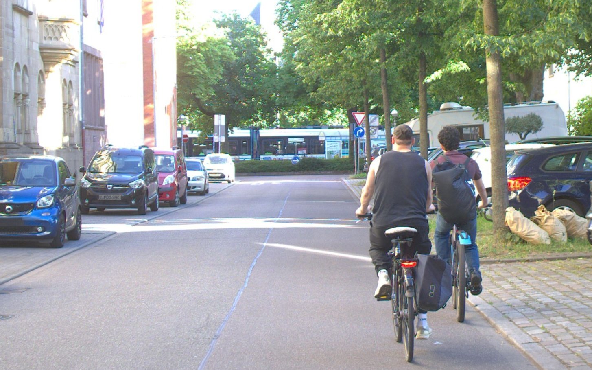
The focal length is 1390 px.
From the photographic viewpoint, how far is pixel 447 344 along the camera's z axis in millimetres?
10663

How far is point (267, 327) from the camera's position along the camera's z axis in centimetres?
1271

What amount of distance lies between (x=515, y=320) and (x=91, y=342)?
394 cm

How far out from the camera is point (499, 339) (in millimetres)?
11995

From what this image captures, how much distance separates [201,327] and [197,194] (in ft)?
108

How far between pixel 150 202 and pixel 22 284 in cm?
1760

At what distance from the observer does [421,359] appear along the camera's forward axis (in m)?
10.1

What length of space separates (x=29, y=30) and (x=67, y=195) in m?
14.0

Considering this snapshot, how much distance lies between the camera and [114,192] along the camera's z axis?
35.7 m

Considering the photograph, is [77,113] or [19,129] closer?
[19,129]

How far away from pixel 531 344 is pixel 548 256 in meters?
7.70

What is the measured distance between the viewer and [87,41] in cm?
4102

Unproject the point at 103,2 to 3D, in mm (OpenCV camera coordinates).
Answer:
(-6953, -6529, 50298)

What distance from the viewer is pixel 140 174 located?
119ft

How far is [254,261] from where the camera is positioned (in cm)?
2018

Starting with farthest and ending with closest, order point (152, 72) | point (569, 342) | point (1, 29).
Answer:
point (152, 72)
point (1, 29)
point (569, 342)

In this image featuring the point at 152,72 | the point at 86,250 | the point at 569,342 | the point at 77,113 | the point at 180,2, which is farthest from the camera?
the point at 180,2

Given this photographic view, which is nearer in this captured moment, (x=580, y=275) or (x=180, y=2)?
(x=580, y=275)

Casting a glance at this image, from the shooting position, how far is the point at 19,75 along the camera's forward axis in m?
35.6

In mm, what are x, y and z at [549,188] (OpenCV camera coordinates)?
(3884, 50, 21331)

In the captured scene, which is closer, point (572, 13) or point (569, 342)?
point (569, 342)

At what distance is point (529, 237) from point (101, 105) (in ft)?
108

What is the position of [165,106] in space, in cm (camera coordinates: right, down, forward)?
(-663, -397, 7089)
